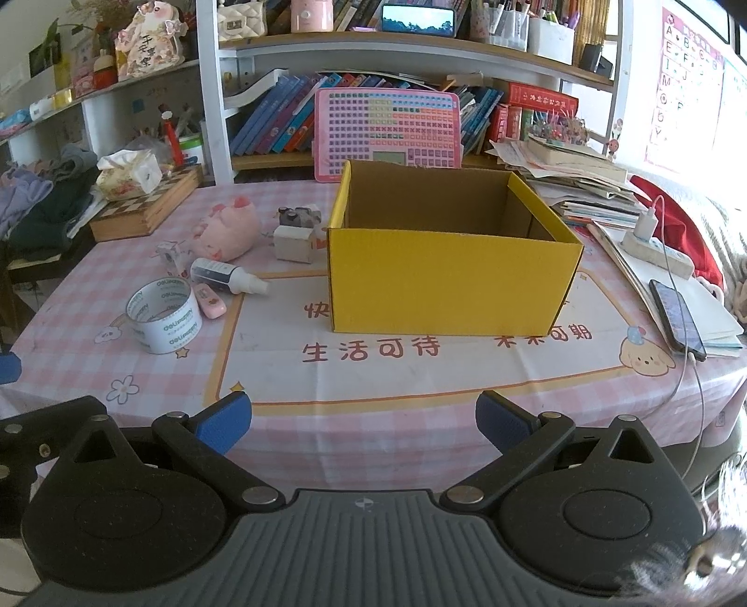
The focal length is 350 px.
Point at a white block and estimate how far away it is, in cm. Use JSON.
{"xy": [294, 243], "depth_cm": 44.5}
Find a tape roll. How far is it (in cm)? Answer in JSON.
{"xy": [154, 321], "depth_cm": 30.6}
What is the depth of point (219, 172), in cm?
71.1
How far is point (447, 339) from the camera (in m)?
0.356
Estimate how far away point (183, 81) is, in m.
0.785
